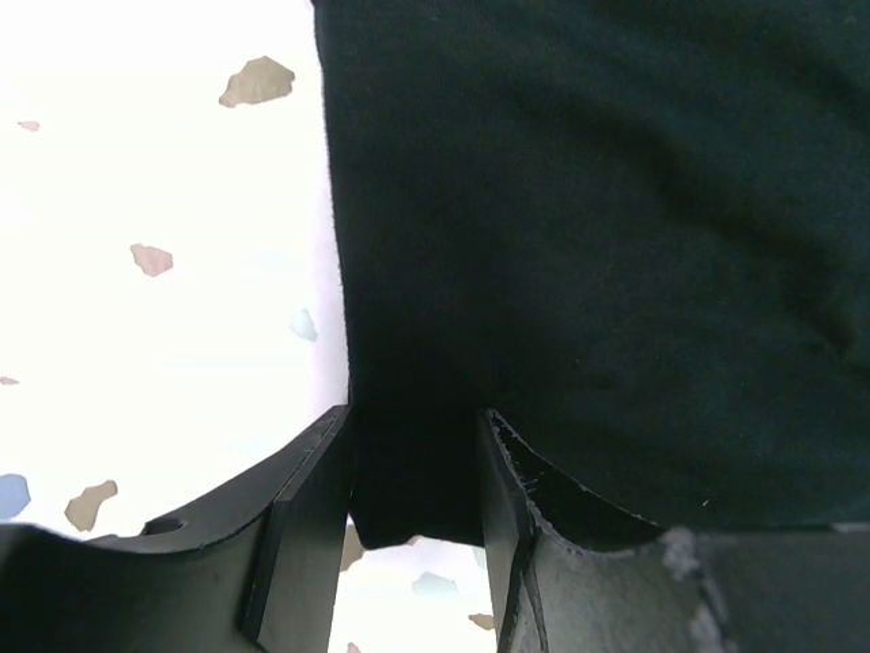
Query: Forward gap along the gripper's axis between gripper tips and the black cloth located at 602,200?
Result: About 3.5 cm.
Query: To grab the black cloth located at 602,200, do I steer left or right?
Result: Right.
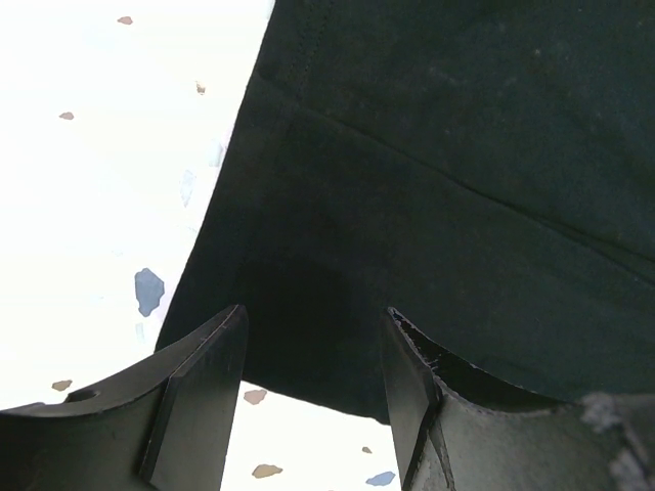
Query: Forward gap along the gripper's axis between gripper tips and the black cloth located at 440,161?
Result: About 6.0 cm.
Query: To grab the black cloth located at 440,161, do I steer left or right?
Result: Right.
